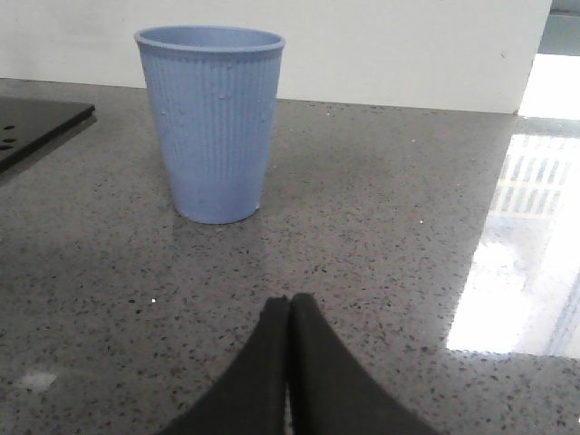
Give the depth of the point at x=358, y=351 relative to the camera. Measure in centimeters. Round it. approximately 19 centimeters
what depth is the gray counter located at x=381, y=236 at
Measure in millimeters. approximately 278 millimeters
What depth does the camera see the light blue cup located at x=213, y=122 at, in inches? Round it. approximately 9 inches
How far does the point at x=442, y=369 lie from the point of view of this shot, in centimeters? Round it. approximately 19 centimeters
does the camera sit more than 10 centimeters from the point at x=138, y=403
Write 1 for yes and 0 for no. 1
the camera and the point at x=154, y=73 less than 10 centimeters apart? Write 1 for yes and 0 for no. 0
